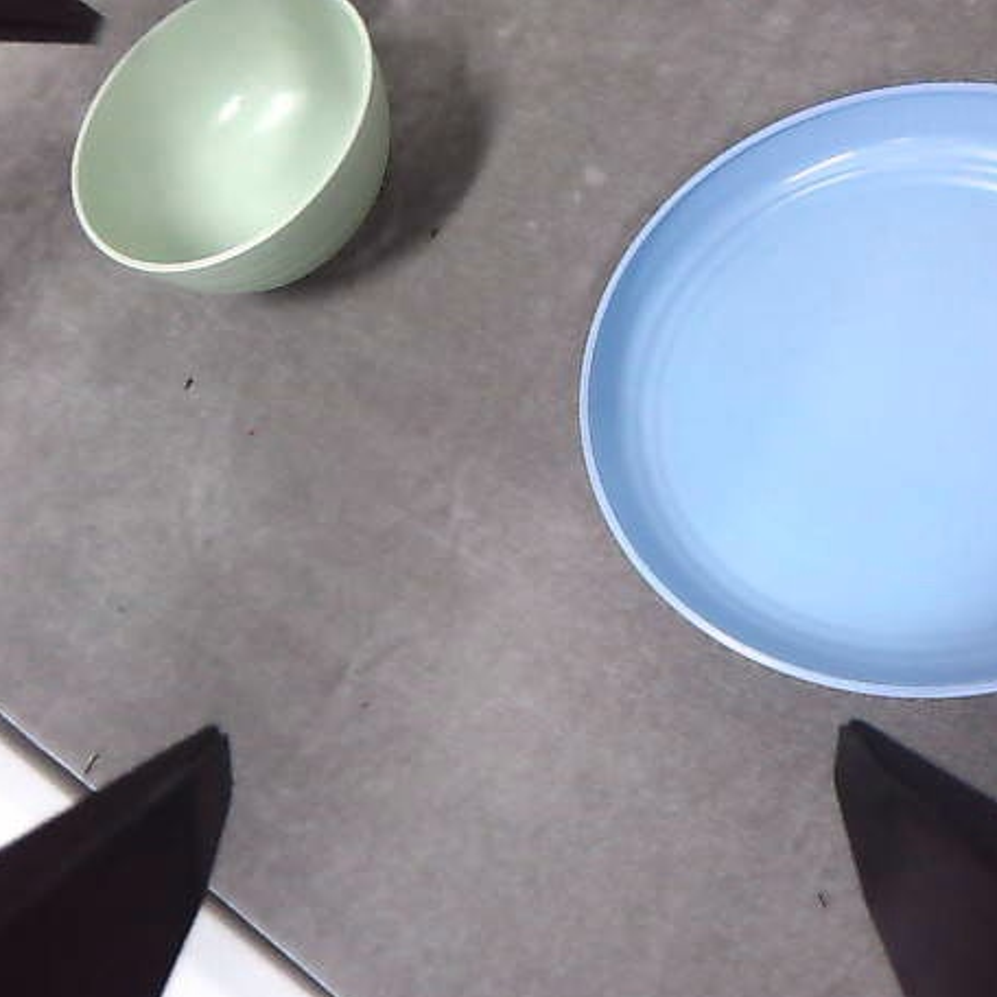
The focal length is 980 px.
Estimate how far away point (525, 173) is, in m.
0.40
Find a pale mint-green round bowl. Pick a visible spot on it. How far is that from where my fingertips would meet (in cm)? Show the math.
Where the fingertips would meet: pixel (541, 756), depth ≈ 12.3 cm
Pale mint-green round bowl: pixel (232, 149), depth ≈ 44.0 cm
Ahead = object depth - fingertip depth = 44.0 - 12.3 = 31.7 cm
Right of the fingertips ≈ -13.5 cm
Down from the fingertips ≈ -19.4 cm
Straight-line distance = √(ahead² + right² + down²) = √(31.7² + (-13.5)² + (-19.4)²) = 39.5 cm
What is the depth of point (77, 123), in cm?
49.6
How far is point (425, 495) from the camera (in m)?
0.36
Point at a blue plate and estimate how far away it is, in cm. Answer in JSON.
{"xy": [897, 414], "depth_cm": 31.4}
